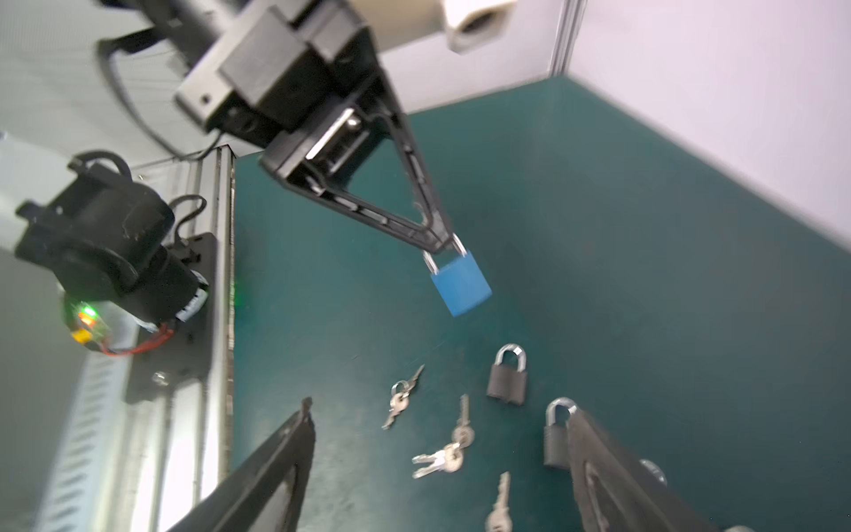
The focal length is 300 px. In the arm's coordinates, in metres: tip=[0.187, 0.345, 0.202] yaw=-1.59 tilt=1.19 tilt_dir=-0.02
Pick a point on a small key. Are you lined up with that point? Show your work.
Small key: pixel (447, 460)
Where the gripper would land if it went straight down: (440, 492)
Gap right in the picture ≈ 0.007 m
Gap up in the picture ≈ 0.020 m
Picture right, in the arm's axes = (cos(yaw), sin(yaw)) = (cos(-1.59), sin(-1.59)) = (-0.019, -1.000)
Picture up, in the arm's axes = (-sin(yaw), cos(yaw)) = (1.000, -0.019)
Move = gap right × picture right + gap up × picture up = 0.007 × (-0.019, -1.000) + 0.020 × (1.000, -0.019) = (0.020, -0.007) m
New position = tip + move = (0.187, 0.345) + (0.020, -0.007) = (0.207, 0.338) m
Distance to move = √(0.020² + (-0.007)²) = 0.021 m
Lined up (within 0.02 m)? 0.021 ≥ 0.02, so no
